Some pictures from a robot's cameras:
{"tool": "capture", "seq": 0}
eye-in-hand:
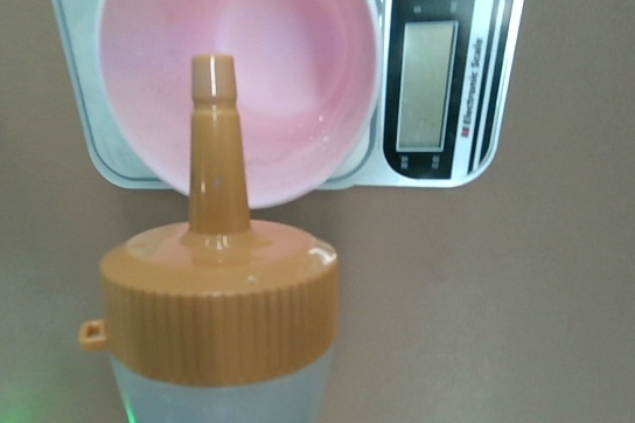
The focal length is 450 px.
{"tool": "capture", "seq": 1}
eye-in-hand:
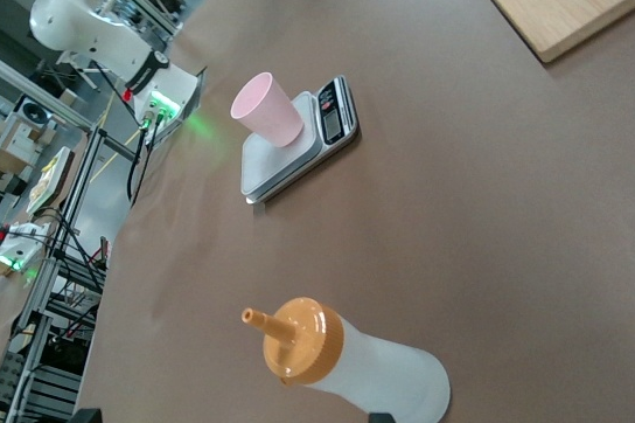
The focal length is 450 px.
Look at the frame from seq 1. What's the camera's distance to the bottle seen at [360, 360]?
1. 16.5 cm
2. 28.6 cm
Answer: 2.
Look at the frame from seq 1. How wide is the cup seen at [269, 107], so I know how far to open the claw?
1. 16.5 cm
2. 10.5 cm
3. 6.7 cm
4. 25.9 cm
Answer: 3.
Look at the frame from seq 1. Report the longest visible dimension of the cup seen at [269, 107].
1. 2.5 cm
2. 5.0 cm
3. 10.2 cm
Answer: 3.
